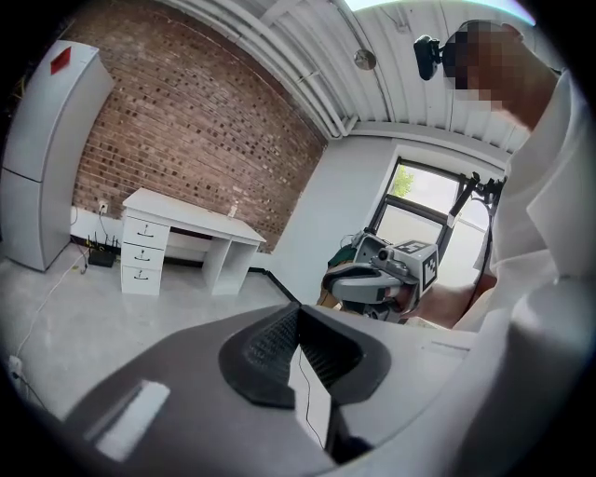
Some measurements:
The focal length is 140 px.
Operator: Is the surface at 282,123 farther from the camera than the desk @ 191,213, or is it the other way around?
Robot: the surface at 282,123
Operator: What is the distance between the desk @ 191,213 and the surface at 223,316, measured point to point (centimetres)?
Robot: ~97.7 cm
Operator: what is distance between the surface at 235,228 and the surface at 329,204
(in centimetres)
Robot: ~132.5 cm
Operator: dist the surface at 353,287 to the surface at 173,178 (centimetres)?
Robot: ~167.9 cm
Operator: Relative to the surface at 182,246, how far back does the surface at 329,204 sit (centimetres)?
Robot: ~75.0 cm
